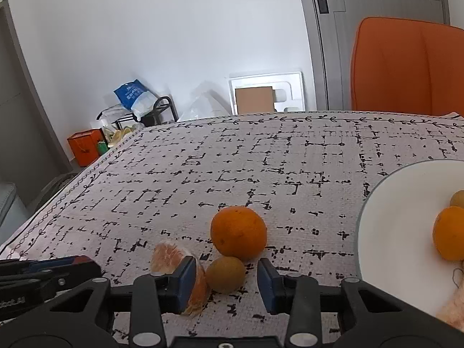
What would you say the width of the small yellow-green fruit at pixel (225, 273) is? No need to be exact.
28 mm.
Find the real distance, not the image one, between the white plate at pixel (397, 213) and the small yellow-green fruit at pixel (225, 273). No need to be exact.
133 mm.
dist the pomelo segment at pixel (167, 255) to the orange at pixel (238, 232)? No need to be exact.
61 mm.
